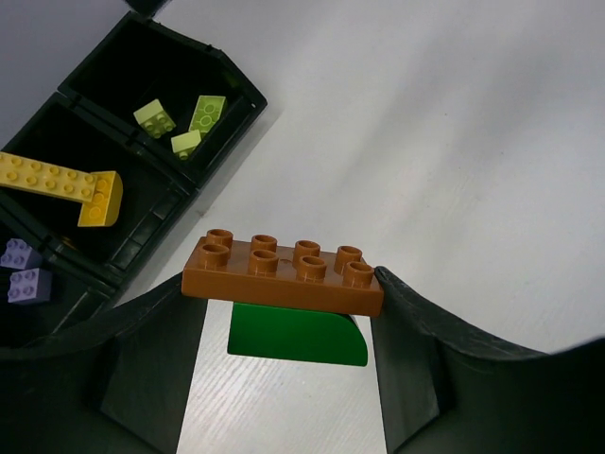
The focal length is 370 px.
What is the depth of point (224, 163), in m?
0.408
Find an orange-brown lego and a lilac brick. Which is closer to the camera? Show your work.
Orange-brown lego: pixel (255, 271), depth ~ 11.5 cm
Lilac brick: pixel (30, 284), depth ~ 37.5 cm
Compare the depths: 11.5 < 37.5
Closer: orange-brown lego
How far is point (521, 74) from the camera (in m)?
0.376
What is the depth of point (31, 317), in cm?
38.7
